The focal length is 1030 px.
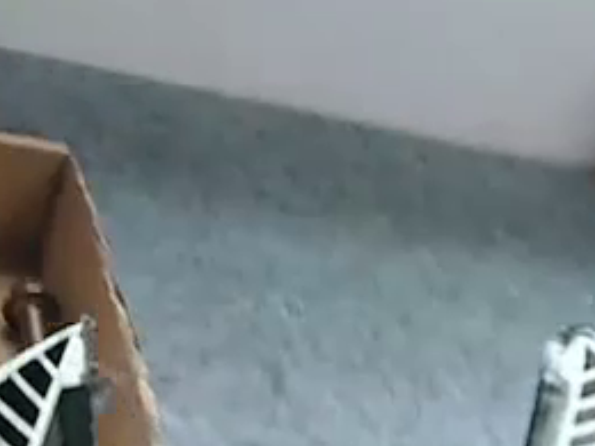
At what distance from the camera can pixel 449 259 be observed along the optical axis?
1.718 ft

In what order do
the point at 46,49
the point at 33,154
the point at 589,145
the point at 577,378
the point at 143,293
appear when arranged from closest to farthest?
the point at 577,378
the point at 33,154
the point at 143,293
the point at 46,49
the point at 589,145

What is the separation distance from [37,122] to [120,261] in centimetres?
9.1

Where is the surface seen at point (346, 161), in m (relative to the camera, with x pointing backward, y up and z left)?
(-0.558, 0.033, -0.026)

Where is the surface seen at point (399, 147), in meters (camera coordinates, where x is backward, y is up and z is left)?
(-0.599, 0.043, -0.057)

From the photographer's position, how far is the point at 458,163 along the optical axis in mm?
617

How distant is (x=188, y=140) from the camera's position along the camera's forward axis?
1.649ft

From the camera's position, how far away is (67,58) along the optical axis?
525mm

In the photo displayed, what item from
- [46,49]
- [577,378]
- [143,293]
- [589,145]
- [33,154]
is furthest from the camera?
[589,145]

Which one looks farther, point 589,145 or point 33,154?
point 589,145

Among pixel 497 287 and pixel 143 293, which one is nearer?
pixel 143 293

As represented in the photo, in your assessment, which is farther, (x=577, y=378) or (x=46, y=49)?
(x=46, y=49)

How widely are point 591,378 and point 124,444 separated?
0.710ft

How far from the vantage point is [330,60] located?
0.58 metres

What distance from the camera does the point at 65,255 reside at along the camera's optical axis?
0.35 metres

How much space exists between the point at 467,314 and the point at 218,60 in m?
0.19

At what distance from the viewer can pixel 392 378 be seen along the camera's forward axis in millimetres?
429

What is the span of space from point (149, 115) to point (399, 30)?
0.532 ft

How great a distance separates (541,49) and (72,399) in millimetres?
556

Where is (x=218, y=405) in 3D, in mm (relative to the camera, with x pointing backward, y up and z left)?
(-370, -65, 28)

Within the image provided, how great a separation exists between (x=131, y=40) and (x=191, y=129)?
6.2 cm

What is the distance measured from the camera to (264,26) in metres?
0.56

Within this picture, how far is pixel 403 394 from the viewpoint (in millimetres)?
424
